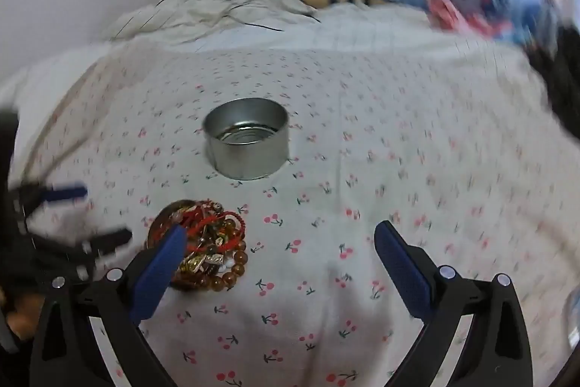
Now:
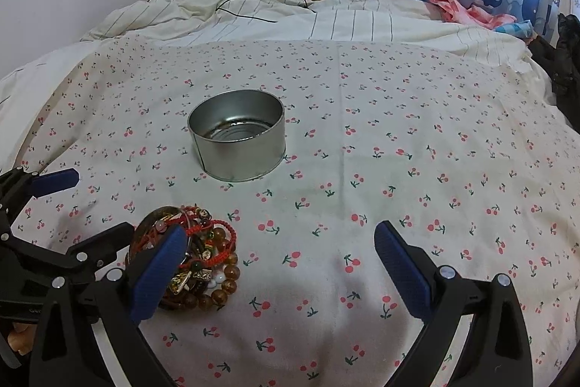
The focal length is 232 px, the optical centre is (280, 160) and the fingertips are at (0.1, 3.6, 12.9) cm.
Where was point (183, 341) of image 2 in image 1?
[196, 318]
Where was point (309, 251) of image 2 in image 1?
[308, 240]
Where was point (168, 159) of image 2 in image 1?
[181, 158]
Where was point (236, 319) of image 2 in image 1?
[244, 298]
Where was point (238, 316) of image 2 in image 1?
[246, 295]
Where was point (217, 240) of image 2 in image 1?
[228, 230]
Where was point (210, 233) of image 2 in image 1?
[223, 222]
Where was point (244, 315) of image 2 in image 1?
[251, 295]
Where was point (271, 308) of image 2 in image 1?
[275, 288]
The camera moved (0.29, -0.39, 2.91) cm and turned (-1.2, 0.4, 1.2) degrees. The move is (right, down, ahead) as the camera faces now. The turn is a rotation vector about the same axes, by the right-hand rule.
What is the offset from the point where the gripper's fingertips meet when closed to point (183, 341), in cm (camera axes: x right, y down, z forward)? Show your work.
Match in image 1: (196, 318)
Lens distortion: too large to triangulate
Depth by eye ~ 11.2 cm
Right of the camera ~ -6.6 cm
Down from the camera ~ 12.4 cm
From the fingertips = (right, down, depth) - fingertips = (-6.6, 12.4, 11.2) - (0.1, 3.6, 12.9) = (-6.7, 8.8, -1.7) cm
Between the fingers? no
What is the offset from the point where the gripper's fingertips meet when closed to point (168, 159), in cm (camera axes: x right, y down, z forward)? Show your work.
Match in image 1: (181, 158)
Lens distortion: too large to triangulate
Depth by eye ~ 25.0 cm
Right of the camera ~ -13.2 cm
Down from the camera ~ -0.2 cm
From the fingertips = (right, down, depth) - fingertips = (-13.2, -0.2, 25.0) - (0.1, 3.6, 12.9) = (-13.3, -3.8, 12.1) cm
Between the fingers? no
